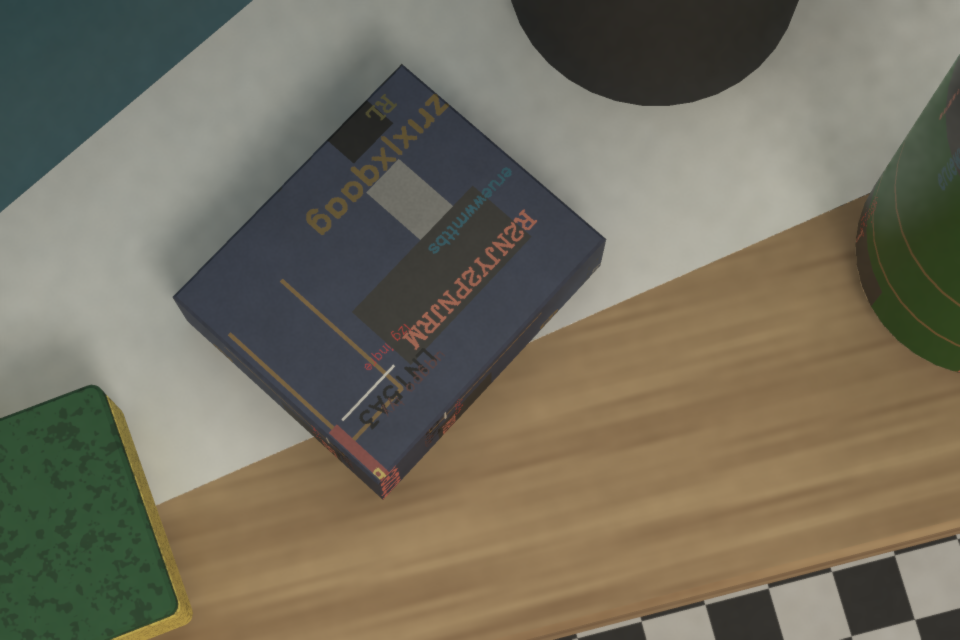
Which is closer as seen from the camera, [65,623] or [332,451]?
[65,623]

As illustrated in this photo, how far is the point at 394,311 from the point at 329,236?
0.026m

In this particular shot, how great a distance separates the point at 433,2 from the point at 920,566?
67.6cm

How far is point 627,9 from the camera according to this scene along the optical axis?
0.445 meters

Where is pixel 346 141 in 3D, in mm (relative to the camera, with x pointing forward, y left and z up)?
(473, 34, 46)

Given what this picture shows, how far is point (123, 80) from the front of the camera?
0.489 metres

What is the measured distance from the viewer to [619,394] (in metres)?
0.484

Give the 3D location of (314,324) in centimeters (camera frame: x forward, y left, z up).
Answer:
(46.1, 4.1, -0.1)

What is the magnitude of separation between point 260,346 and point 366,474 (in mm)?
42

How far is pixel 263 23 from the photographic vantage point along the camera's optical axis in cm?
50.9

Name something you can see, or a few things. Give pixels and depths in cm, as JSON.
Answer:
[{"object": "box", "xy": [391, 279], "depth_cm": 46.4}]

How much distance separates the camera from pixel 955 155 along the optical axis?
1.275 ft

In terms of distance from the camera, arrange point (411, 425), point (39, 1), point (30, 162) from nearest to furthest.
point (39, 1), point (411, 425), point (30, 162)

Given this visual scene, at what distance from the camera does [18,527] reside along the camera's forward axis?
17.49 inches

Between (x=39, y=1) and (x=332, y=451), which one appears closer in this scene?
(x=39, y=1)

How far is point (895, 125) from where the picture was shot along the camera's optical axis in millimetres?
501

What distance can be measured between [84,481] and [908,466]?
20.9cm

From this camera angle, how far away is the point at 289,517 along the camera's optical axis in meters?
0.476
